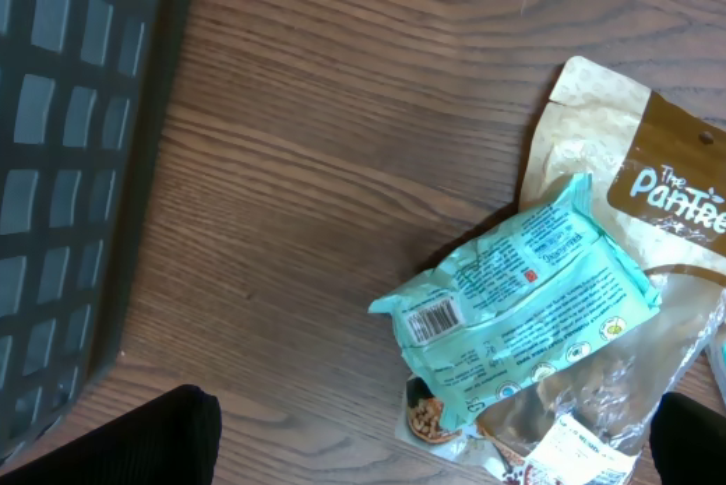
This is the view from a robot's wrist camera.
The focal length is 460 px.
I need the length of the teal packet seen at (538, 291).
1. 11.4 centimetres
2. 22.8 centimetres
1
Give your best guess for how wide the teal packet seen at (538, 291) is.
1. 7.3 centimetres
2. 15.2 centimetres
3. 1.7 centimetres
4. 3.5 centimetres
1
Straight-line distance, the dark lattice basket seen at (80, 55) to the brown PanTree pouch seen at (712, 215)?
1. 84.9 centimetres
2. 48.8 centimetres
3. 28.0 centimetres
4. 16.1 centimetres
3
